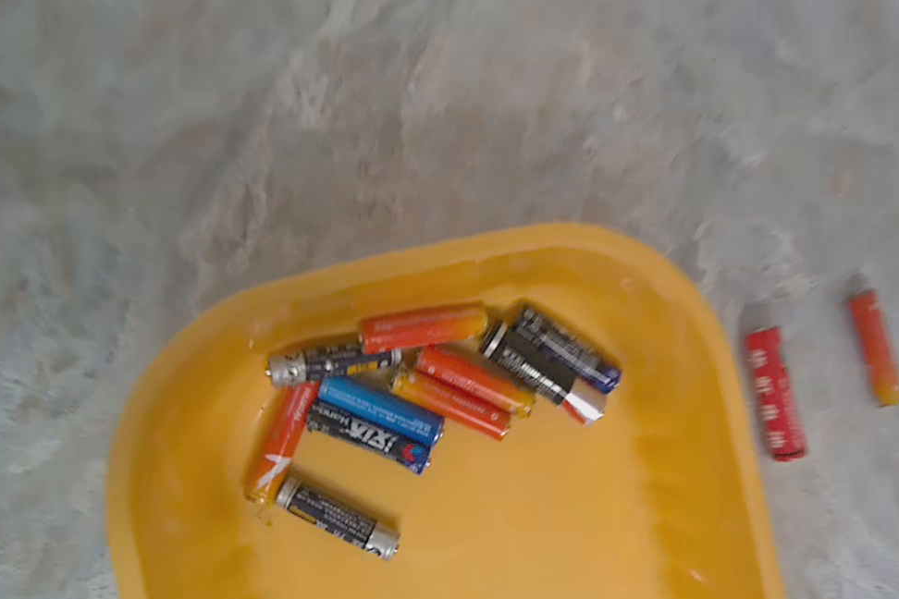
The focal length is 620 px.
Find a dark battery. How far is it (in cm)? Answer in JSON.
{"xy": [331, 419], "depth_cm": 20.7}
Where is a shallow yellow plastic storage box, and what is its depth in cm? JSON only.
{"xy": [584, 542], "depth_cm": 22.4}
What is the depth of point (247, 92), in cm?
20.9
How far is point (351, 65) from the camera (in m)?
0.215
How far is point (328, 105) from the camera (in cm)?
21.4
